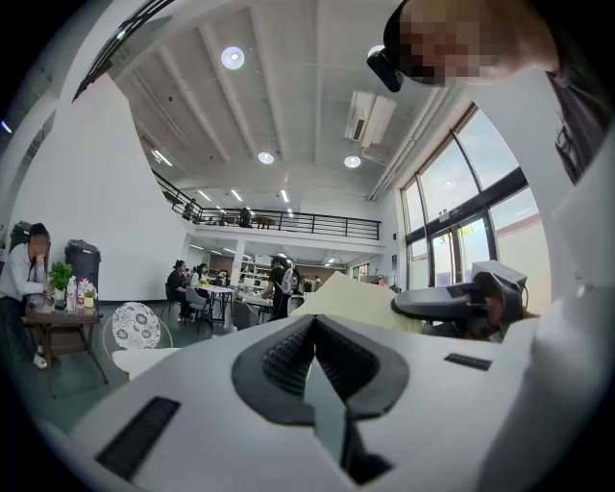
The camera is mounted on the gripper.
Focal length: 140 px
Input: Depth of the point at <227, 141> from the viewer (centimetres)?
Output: roughly 433.6 centimetres
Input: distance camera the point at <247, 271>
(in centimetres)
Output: roughly 525.7 centimetres
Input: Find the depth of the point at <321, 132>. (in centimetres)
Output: roughly 392.7 centimetres
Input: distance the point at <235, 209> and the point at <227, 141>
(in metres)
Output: roughly 2.758 metres
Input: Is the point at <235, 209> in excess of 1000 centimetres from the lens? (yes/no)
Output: no
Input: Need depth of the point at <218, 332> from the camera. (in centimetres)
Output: roughly 222.8 centimetres
